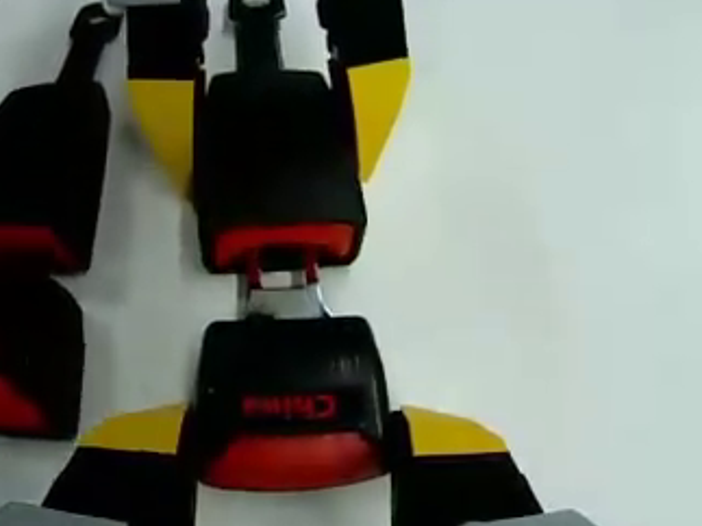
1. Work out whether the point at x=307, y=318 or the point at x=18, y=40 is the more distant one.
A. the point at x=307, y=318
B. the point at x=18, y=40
B
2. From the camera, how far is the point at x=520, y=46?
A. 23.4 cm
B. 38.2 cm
A
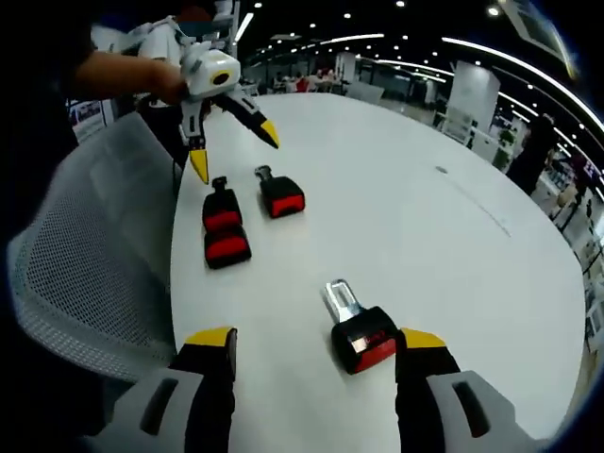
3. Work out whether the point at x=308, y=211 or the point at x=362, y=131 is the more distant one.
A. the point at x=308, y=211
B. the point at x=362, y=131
B
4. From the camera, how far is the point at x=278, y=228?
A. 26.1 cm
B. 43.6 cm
A
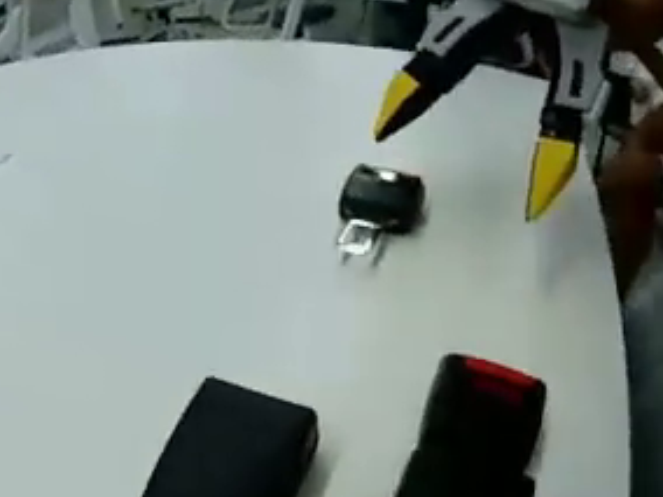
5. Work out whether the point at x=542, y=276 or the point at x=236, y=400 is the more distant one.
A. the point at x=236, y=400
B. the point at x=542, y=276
B
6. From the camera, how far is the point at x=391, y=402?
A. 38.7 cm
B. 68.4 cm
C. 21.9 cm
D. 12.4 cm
C
